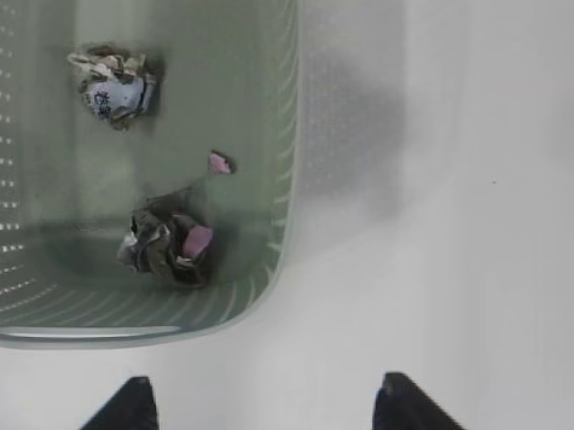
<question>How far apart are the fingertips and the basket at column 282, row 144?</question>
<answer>180 millimetres</answer>
